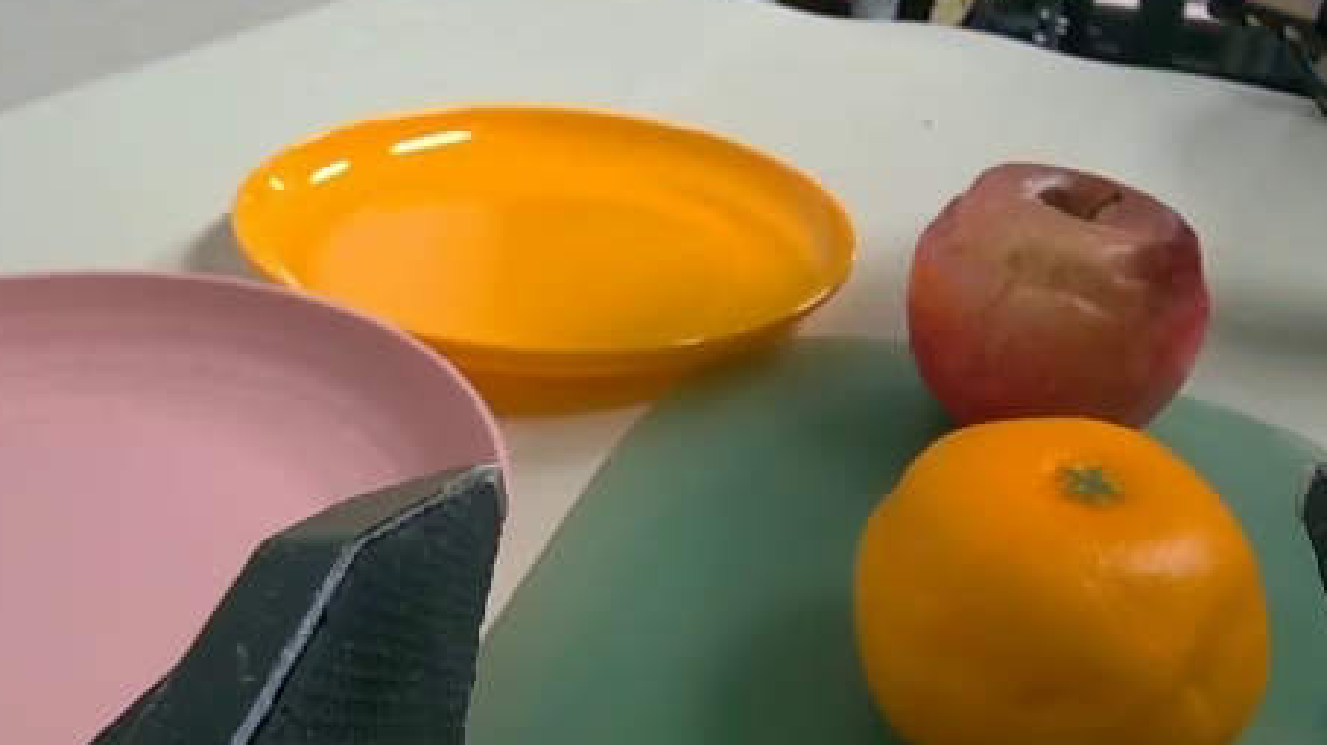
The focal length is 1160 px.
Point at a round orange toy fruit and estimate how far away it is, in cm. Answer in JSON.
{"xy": [1062, 603], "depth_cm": 18.5}
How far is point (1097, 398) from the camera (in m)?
0.29
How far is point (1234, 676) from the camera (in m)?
0.19
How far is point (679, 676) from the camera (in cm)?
23.3
